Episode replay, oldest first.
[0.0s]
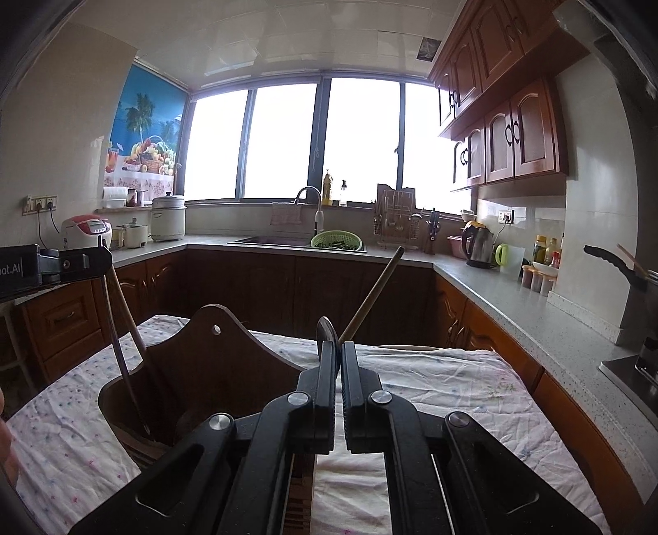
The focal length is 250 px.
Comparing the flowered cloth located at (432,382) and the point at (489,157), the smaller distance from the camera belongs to the flowered cloth located at (432,382).
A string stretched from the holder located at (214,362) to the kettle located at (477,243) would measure 140 centimetres.
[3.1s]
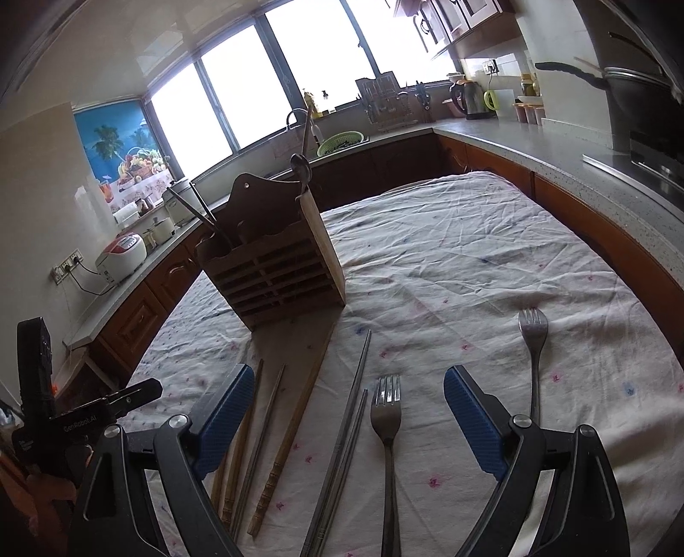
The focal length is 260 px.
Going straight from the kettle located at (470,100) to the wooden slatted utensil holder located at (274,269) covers 145 centimetres.
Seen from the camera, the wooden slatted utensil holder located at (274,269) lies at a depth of 29 centimetres.
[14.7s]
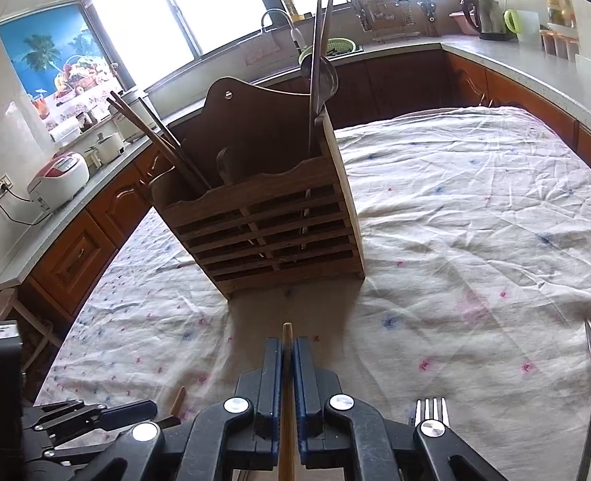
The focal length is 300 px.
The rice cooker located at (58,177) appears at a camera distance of 96 centimetres.
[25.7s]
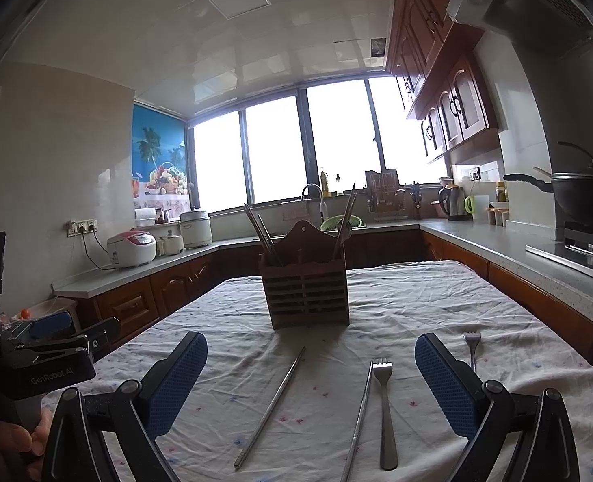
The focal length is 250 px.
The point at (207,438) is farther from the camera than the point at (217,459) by 3 centimetres.
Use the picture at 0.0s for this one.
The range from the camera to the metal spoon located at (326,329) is 13 centimetres.
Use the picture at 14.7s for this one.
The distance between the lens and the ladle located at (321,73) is 18 centimetres.
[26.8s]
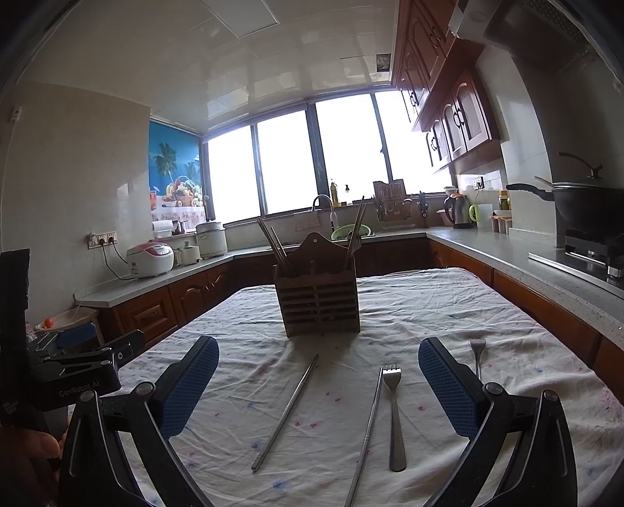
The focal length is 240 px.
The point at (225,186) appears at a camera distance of 252 centimetres.
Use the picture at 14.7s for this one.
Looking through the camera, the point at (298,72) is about 118 centimetres away.
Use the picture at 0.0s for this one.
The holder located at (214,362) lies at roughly 15 centimetres from the camera.
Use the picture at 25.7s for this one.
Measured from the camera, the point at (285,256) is 48 centimetres away.
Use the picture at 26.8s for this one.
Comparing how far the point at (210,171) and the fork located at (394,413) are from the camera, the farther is the point at (210,171).
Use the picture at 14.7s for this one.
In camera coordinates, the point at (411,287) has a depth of 23 centimetres.
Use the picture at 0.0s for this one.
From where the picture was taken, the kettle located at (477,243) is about 122 centimetres away.
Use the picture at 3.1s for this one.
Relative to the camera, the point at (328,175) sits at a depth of 133 centimetres.
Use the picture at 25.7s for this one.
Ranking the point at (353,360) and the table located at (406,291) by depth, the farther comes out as the table located at (406,291).
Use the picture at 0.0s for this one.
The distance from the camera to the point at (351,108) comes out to 174 centimetres.
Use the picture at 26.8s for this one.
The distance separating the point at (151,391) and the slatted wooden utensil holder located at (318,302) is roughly 37 centimetres.
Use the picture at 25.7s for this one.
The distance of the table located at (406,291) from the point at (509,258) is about 28 centimetres.
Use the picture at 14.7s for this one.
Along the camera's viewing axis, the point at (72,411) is 16 centimetres out.
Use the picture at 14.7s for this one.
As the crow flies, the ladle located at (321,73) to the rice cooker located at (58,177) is 130 centimetres.
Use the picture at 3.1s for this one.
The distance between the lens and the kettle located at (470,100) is 102 centimetres.
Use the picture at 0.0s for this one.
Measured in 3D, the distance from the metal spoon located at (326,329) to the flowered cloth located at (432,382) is 31 centimetres.
